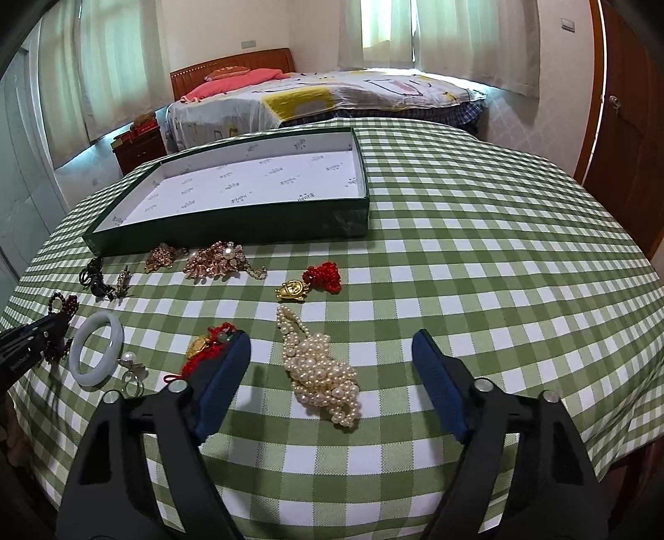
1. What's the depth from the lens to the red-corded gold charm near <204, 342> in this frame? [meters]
0.13 meters
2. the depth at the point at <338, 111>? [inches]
26 inches
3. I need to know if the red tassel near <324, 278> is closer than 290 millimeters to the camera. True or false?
True
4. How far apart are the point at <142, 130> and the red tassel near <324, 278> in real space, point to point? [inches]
94 inches
